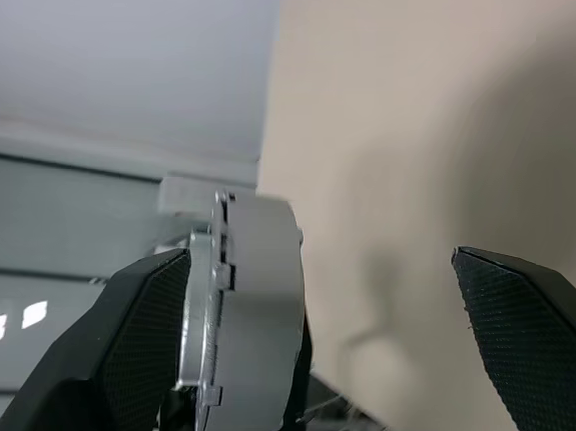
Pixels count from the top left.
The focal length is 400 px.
Question: Compute the norm of the vector from the spot at (132, 294) to the spot at (379, 287).
1. 9 inches
2. 4 inches
3. 6 inches
Answer: 1. 9 inches

Question: Compute the norm of the vector from the spot at (510, 279) to the spot at (128, 315).
1. 3 inches
2. 12 inches
3. 6 inches
4. 24 inches
Answer: 1. 3 inches

Question: Compute the norm of the vector from the spot at (146, 264) to the spot at (371, 290).
1. 4 inches
2. 19 inches
3. 9 inches
Answer: 3. 9 inches

Question: What's the front-to-back distance from the spot at (146, 264) to the spot at (379, 287), relative to the camera?
1. 8 inches
2. 13 inches
3. 23 inches
Answer: 1. 8 inches

